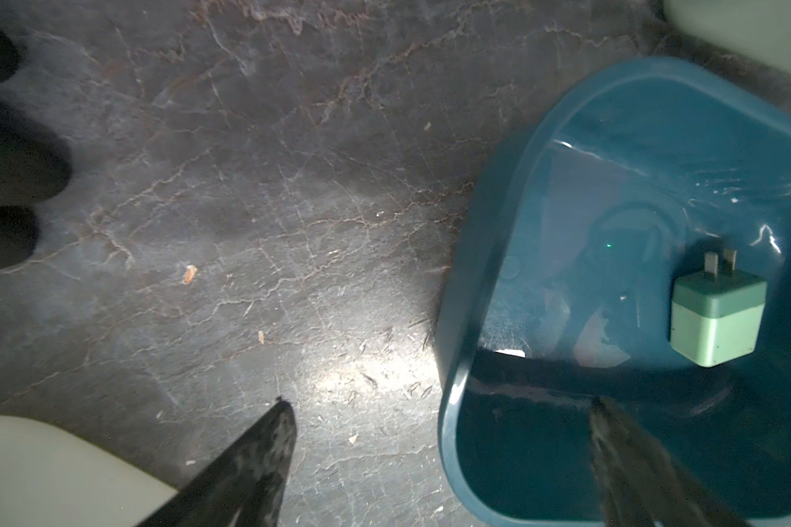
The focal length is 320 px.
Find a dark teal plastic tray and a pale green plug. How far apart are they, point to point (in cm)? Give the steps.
Dark teal plastic tray: at (663, 168), depth ≈ 17.1 cm
Pale green plug: at (717, 299), depth ≈ 17.6 cm
Gap across the image ≈ 7.4 cm
Depth gap = 17.6 - 17.1 = 0.5 cm
Total distance = sqrt(gap across the image^2 + depth gap^2) = sqrt(7.4^2 + 0.5^2) = 7.4 cm
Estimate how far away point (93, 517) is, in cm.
14.9
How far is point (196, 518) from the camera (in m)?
0.061
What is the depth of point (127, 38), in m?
0.115
